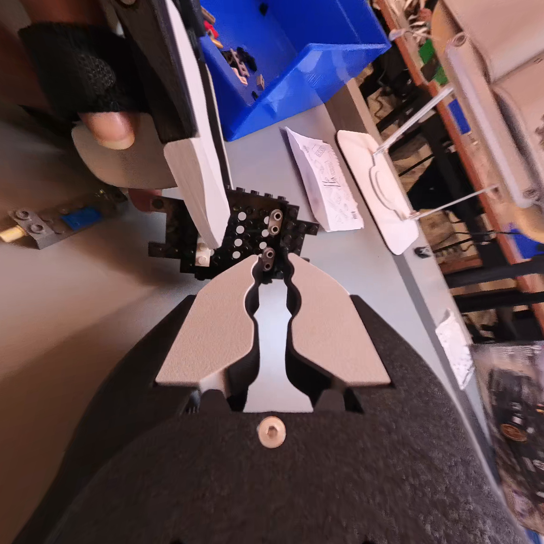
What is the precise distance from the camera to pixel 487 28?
0.807 ft

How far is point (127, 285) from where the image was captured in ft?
0.444

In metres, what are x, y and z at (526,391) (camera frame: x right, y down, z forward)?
(0.419, 0.198, 0.376)

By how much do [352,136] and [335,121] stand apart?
0.135 ft

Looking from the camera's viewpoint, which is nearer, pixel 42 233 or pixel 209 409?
pixel 209 409

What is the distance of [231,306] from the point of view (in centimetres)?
8.9

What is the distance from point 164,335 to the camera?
3.04 inches

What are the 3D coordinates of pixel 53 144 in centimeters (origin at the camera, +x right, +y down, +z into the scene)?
(-12.8, -7.4, 13.3)

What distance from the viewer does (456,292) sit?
105.80 inches

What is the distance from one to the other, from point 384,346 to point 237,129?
191mm

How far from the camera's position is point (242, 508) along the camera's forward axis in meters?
0.040

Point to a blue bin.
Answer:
(293, 88)

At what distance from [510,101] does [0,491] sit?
18.61 inches

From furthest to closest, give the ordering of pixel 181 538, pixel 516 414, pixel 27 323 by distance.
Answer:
pixel 516 414 → pixel 27 323 → pixel 181 538

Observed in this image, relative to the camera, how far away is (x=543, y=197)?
0.251 meters

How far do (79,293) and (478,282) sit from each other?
0.655 metres

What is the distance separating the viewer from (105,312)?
4.93 inches

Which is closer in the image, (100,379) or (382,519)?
(382,519)
